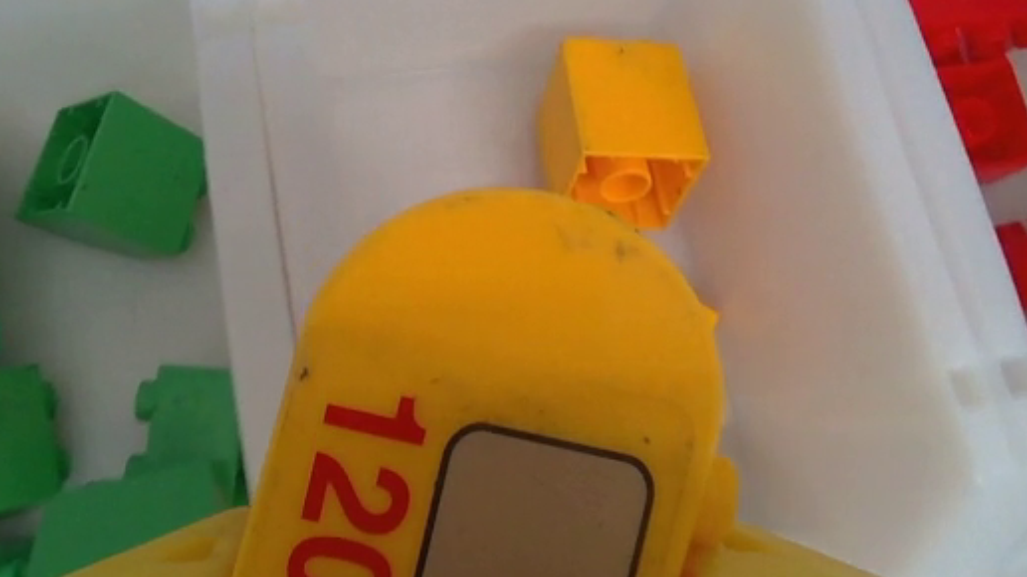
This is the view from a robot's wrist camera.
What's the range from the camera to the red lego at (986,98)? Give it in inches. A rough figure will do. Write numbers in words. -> nine inches
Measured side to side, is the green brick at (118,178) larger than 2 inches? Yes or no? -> no
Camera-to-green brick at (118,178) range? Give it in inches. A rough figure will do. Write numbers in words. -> seven inches
